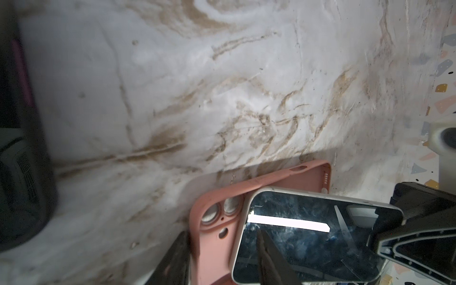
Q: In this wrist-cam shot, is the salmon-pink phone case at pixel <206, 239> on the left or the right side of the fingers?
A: left
